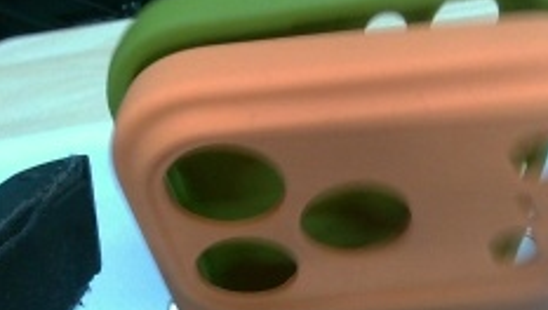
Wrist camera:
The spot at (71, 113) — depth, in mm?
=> 298
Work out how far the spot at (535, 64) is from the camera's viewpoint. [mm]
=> 66
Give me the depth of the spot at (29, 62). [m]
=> 0.325
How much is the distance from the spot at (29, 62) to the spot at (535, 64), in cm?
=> 32.3
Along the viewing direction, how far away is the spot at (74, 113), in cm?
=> 29.8
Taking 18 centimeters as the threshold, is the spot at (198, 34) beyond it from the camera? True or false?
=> False.
